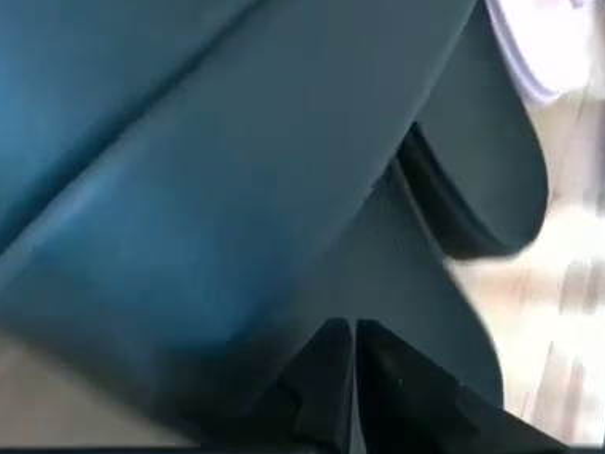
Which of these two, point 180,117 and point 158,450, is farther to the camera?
point 180,117

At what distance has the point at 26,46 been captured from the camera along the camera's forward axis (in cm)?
8.1

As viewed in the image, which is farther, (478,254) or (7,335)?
(478,254)

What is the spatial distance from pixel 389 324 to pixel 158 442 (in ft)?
0.260

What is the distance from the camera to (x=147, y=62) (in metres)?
0.094

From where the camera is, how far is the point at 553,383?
11.55 inches

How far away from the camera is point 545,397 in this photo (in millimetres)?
283

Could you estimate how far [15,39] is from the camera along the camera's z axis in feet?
0.262

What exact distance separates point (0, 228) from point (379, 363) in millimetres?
64

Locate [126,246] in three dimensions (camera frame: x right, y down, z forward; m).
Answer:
(-0.030, 0.003, 0.089)

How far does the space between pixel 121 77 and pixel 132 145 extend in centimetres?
1.2

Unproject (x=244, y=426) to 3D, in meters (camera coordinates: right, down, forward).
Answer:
(-0.007, 0.024, 0.061)

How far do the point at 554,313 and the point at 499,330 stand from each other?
0.084 metres

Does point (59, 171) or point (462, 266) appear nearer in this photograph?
point (59, 171)

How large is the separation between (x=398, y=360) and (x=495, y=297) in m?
0.175

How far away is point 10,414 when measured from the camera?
8.7 centimetres

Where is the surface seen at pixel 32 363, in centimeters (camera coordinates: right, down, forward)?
(-4.8, 2.4, 9.0)

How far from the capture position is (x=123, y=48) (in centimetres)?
9.1

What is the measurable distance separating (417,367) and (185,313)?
0.044 m

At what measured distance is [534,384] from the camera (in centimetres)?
27.1

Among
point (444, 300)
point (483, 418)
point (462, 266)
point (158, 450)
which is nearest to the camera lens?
point (158, 450)

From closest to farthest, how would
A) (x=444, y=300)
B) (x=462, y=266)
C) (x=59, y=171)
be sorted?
(x=59, y=171), (x=444, y=300), (x=462, y=266)

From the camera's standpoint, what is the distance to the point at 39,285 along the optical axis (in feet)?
0.272
